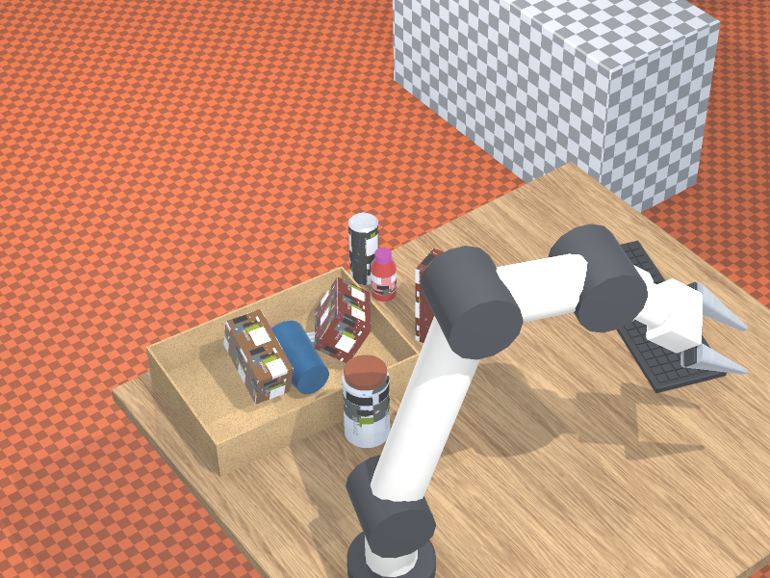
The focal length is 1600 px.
Question: The jar located at x=366, y=401 nearer to the lens than point x=27, y=124? (Y/N)
Answer: Y

Question: What's the distance to point x=243, y=328 from the camera position? Measure in m. Digits only.
Answer: 2.61

Question: Estimate the distance between the camera and the box located at x=343, y=320. Measure in m. Digits only.
Answer: 2.65

Question: Tell me how far into the scene the cup located at x=301, y=357 sits, measured from the camera. Measure in m. Digits only.
Answer: 2.65

Question: Does point x=284, y=173 appear closer to the camera than the bottle located at x=383, y=275 in this picture? (Y/N)
Answer: N

